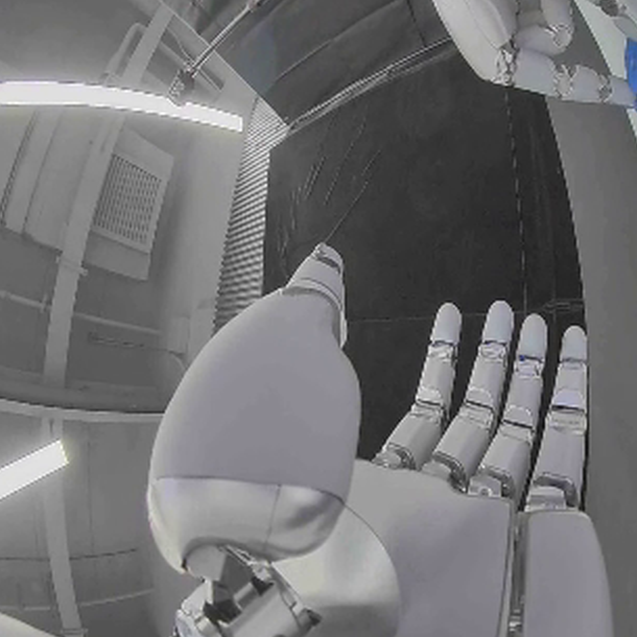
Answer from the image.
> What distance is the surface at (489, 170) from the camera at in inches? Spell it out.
Twenty-six inches.
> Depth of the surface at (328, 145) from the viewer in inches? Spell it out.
Forty-eight inches.
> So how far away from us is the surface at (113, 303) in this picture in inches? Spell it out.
Seventy-two inches.
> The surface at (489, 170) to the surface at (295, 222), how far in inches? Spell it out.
Thirty-five inches.
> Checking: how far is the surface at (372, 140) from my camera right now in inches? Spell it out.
Forty inches.
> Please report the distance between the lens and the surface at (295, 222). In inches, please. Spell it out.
Fifty-three inches.
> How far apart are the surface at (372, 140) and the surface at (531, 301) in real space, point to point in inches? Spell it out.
Thirty inches.
